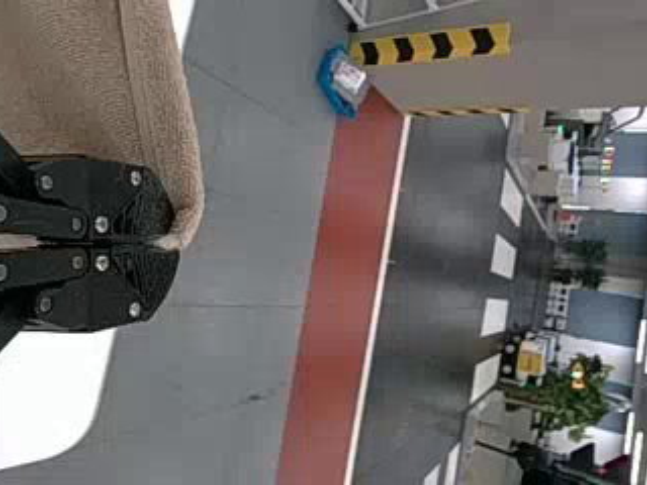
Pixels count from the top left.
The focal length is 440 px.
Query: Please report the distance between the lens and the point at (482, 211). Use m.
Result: 5.324 m
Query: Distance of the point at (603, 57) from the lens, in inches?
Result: 73.3 in
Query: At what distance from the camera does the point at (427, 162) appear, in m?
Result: 3.511 m
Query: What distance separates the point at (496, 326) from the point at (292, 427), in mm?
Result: 5577 mm
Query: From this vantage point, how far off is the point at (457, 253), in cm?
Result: 459.3 cm
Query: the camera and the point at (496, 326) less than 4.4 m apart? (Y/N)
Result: N
